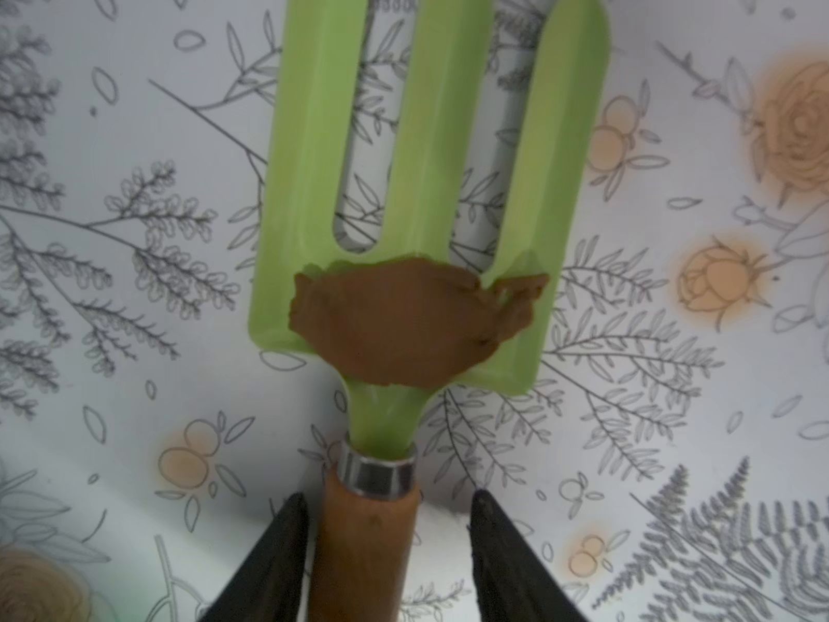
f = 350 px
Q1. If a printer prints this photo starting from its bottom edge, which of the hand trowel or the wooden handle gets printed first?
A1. the wooden handle

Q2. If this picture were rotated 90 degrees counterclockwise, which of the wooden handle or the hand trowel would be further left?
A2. the hand trowel

